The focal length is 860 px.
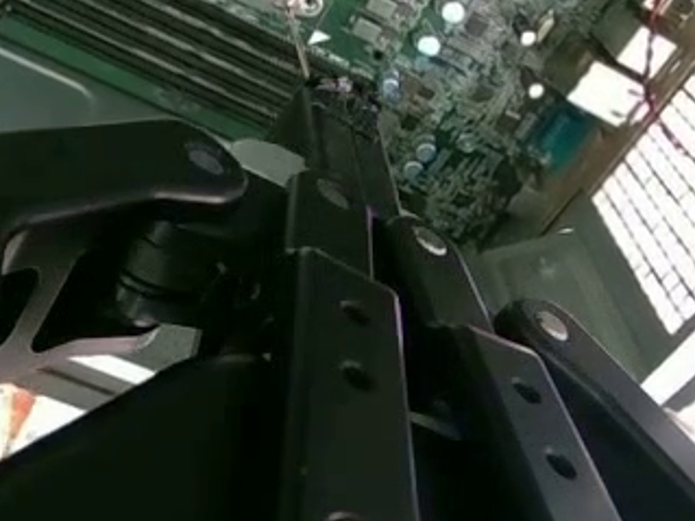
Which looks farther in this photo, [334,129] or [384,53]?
[384,53]

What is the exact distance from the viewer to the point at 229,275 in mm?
112

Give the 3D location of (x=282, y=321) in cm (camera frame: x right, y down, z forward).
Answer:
(-0.7, 0.6, 9.2)

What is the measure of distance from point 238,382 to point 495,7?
25.5 cm

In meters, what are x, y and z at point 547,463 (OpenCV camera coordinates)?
(0.019, 0.019, 0.087)

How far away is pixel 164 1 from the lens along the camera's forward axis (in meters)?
0.299

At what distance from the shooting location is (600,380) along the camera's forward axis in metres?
0.114

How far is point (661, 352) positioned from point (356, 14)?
0.499 feet

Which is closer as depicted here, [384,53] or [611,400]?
[611,400]

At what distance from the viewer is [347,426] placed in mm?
78

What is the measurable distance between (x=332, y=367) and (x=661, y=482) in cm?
4.4

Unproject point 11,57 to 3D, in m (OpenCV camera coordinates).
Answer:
(-0.124, -0.075, 0.303)

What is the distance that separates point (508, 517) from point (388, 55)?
25.8cm

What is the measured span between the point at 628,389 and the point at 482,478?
0.037 m

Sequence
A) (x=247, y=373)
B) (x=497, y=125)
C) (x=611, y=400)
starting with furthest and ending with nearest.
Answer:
(x=497, y=125) → (x=611, y=400) → (x=247, y=373)

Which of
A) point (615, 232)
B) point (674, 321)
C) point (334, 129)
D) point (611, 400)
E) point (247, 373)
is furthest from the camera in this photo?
point (615, 232)

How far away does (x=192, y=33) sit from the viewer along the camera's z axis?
12.10 inches

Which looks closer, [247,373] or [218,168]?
[247,373]

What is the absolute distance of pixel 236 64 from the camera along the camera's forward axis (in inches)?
12.42

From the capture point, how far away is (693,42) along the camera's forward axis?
29.4 cm

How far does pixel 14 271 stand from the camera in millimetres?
90

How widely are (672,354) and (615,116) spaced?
0.098m

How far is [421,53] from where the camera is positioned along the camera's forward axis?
0.319 m
